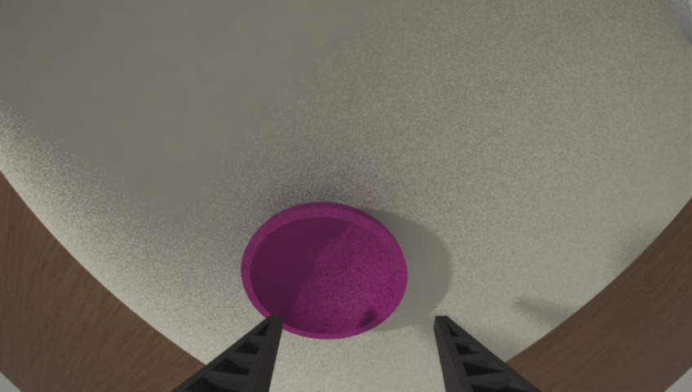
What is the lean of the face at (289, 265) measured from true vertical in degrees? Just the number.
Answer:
61
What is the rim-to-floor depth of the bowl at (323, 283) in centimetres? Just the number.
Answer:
2.5
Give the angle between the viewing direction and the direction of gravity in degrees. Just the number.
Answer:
24
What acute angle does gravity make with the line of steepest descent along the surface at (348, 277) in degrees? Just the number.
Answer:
62
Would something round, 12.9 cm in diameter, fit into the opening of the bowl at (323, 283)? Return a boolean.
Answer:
False
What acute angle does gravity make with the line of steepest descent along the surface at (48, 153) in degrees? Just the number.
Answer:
90
